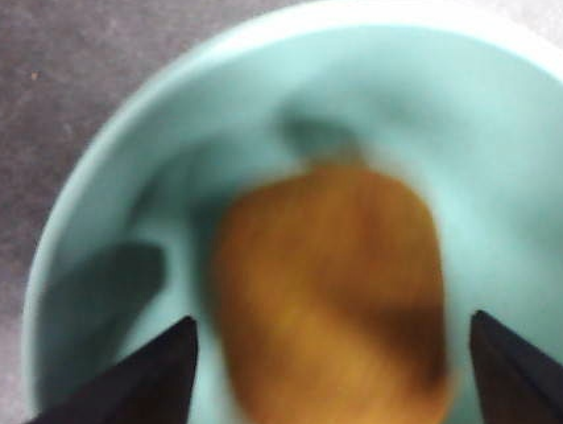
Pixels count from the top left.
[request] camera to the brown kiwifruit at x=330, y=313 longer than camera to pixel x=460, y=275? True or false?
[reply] false
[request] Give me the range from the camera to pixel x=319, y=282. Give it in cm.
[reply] ~10.7 centimeters
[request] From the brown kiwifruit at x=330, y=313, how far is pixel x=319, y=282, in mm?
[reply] ~6 millimeters
